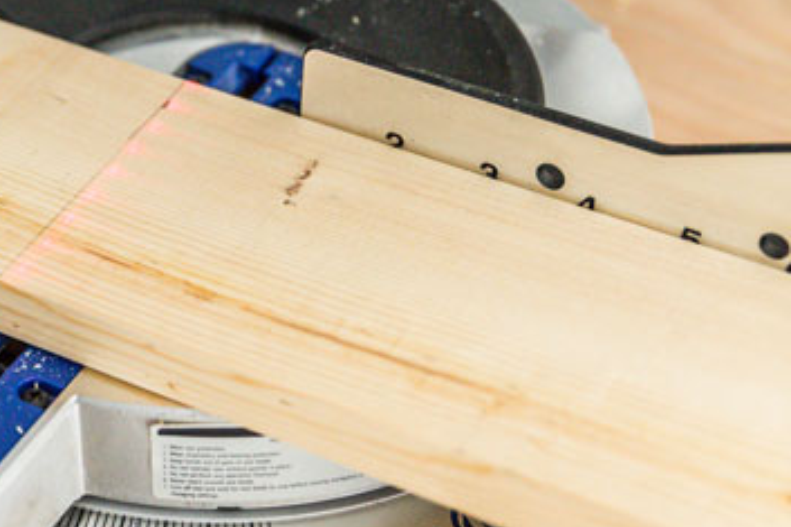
**How long does the warning sticker on saw located at (243, 469) measure from end to end?**
53 millimeters.

**Depth to the warning sticker on saw located at (243, 469), please.**
684 millimeters.

